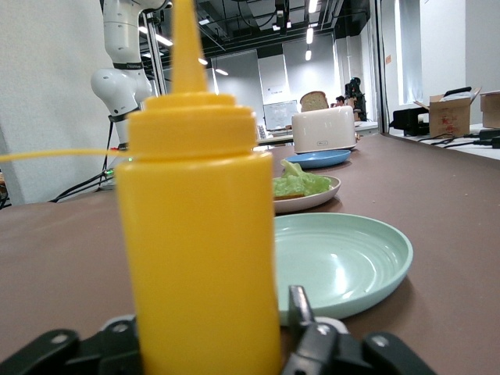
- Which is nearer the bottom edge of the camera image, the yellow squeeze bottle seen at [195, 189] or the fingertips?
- The fingertips.
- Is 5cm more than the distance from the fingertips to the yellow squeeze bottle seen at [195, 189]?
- No.
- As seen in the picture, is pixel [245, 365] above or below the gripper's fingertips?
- Below.
